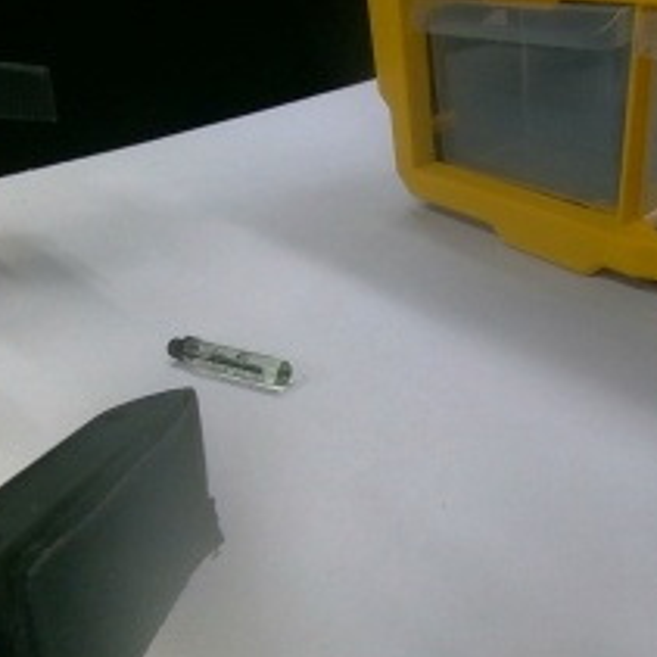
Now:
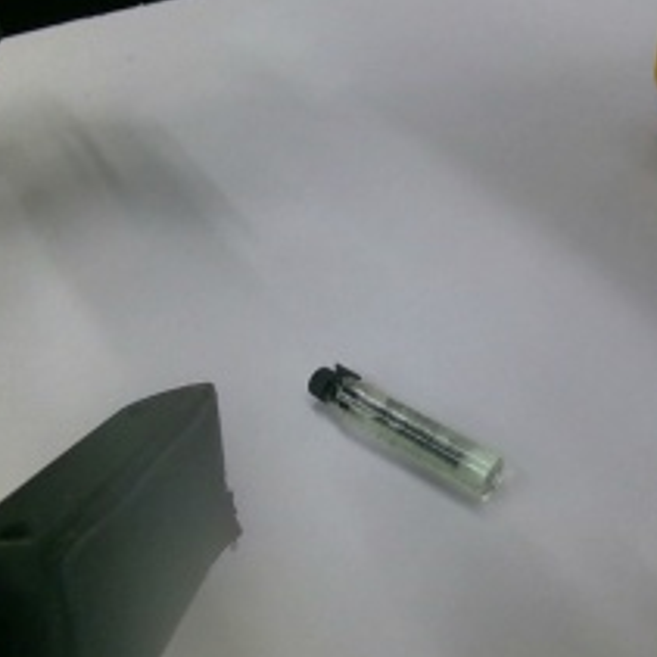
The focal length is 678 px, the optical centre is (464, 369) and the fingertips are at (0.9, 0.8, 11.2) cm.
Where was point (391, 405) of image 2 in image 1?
[219, 349]
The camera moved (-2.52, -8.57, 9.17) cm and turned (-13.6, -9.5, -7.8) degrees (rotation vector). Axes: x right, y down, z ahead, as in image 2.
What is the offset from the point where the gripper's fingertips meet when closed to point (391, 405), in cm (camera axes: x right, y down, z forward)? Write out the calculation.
In image 1: (219, 349)
Lens distortion: small
With the camera's turn undone = (219, 349) rotated by (13.6, 9.5, 7.8) degrees = (349, 162)
Disparity in y = 162 - 405 = -243 px
Pixels from centre = 162 - 369 = -207 px
Depth = (focal length * move down - pixels from centre * move ahead) / disparity = (678 * (-8.57) - (-207) * 9.17) / (-243) = (-5810.46 - (-1898.19)) / (-243) = -3912.27 / (-243) = 16.1 cm
Right of the camera = (x - centre x) * depth / focal length = (391 - 464) * 16.1 / 678 = -1.7 cm
Down from the camera = (y - centre y) * depth / focal length = (405 - 369) * 16.1 / 678 = 0.9 cm
From the fingertips = (right, down, depth) - fingertips = (-1.7, 0.9, 16.1) - (0.9, 0.8, 11.2) = (-2.6, 0.1, 4.9) cm
Is that point where the fingertips would close? no
